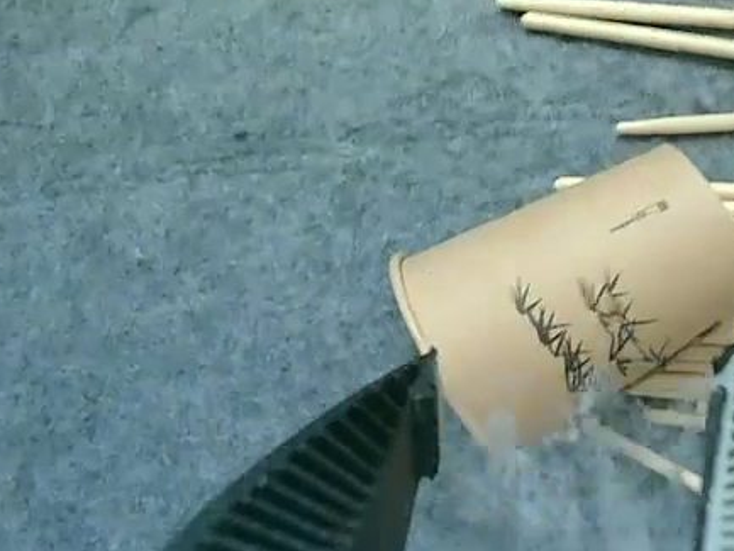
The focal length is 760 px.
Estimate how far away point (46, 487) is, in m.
0.293
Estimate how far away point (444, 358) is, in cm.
19.3
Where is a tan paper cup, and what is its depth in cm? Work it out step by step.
Position in the image: (587, 285)
Opposite edges: (541, 199), (619, 387)
Span in pixels = sqrt((619 - 541)^2 + (387 - 199)^2) = 204 px
Physical span ≈ 5.5 cm
Depth = focal length * physical span / span in pixels = 760 * 5.5 / 204 = 20.5 cm
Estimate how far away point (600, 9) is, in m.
0.257
